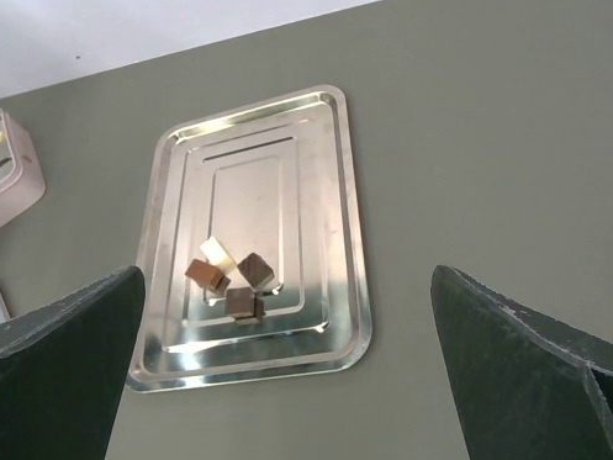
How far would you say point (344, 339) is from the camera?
43.8cm

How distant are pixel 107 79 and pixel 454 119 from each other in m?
0.560

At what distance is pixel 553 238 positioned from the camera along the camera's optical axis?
0.423 metres

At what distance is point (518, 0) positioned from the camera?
57.6 cm

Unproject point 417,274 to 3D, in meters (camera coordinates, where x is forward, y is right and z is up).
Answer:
(0.446, 0.101, -0.040)

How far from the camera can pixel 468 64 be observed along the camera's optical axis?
550 mm

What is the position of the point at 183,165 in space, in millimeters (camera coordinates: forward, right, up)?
(615, -158, 82)

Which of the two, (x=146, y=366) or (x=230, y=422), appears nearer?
(x=230, y=422)

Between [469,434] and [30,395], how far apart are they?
0.323 feet

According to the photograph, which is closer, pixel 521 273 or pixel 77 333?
pixel 77 333

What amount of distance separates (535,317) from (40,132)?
826mm

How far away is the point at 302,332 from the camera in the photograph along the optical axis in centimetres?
45.5

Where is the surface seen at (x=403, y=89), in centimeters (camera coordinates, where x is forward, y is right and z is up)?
(56.2, 11.4, 16.5)

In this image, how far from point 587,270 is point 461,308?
337 millimetres

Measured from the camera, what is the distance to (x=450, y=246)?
0.449 metres

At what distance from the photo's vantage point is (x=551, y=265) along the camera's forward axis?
0.412 meters

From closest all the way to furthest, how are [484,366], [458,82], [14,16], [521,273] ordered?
[484,366], [521,273], [458,82], [14,16]

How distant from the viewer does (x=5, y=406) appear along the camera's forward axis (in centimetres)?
7.8

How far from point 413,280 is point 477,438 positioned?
33.4cm

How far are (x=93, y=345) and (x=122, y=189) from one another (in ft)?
1.830

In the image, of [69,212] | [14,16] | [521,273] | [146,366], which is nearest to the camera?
[521,273]

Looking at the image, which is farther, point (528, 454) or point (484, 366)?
point (484, 366)

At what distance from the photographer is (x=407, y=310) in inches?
17.04
